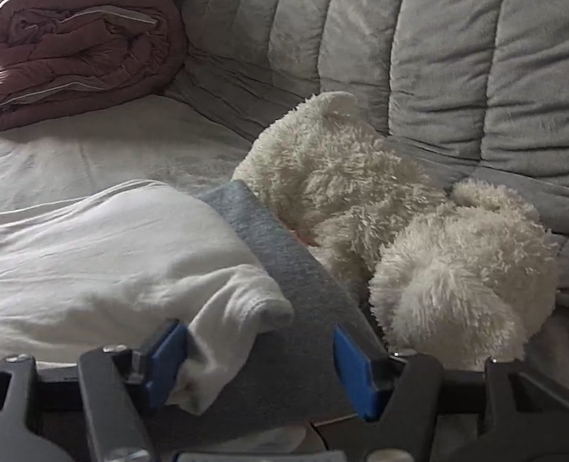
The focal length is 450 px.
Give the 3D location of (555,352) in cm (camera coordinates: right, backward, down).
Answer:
(21.3, -29.7, 9.5)

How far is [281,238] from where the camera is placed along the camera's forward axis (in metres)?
0.235

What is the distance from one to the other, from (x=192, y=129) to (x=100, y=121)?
236 millimetres

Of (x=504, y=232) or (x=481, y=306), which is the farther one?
(x=504, y=232)

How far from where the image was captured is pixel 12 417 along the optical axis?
6.0 centimetres

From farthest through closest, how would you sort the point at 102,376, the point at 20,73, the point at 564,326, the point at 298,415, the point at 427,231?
the point at 20,73 → the point at 564,326 → the point at 427,231 → the point at 298,415 → the point at 102,376

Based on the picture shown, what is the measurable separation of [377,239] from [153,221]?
0.150 meters

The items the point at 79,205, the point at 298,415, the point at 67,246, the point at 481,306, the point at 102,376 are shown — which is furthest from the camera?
the point at 79,205

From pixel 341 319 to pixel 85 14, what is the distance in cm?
95.4

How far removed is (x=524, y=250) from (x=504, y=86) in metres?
0.211

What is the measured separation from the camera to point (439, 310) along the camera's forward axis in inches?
8.90

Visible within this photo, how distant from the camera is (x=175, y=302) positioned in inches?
6.19

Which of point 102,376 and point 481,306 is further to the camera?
point 481,306

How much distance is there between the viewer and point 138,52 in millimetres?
947

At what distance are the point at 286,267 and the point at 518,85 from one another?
303mm

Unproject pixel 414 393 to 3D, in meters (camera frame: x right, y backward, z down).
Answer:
(0.025, -0.078, 0.030)

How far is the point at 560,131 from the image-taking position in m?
0.336

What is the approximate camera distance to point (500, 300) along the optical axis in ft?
0.700

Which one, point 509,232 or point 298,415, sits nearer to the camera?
point 298,415

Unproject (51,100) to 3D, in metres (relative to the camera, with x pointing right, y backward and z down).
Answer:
(-0.508, -0.862, -0.287)

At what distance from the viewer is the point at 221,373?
138 millimetres

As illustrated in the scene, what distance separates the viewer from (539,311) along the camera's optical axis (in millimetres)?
234

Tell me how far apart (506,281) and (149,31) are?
3.159 feet
